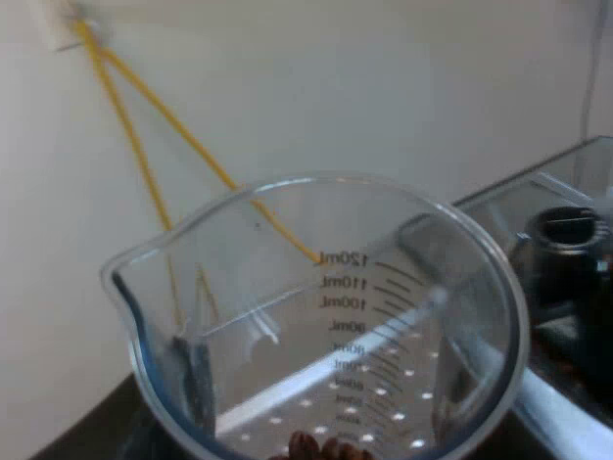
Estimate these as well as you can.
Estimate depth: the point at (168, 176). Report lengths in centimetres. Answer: 97.3 centimetres
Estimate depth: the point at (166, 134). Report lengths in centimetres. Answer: 97.0 centimetres
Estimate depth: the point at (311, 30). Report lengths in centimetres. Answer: 96.2 centimetres
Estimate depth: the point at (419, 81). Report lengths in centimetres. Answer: 101.7 centimetres
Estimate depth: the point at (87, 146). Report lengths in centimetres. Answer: 88.7 centimetres
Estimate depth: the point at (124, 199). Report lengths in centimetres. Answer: 92.2 centimetres
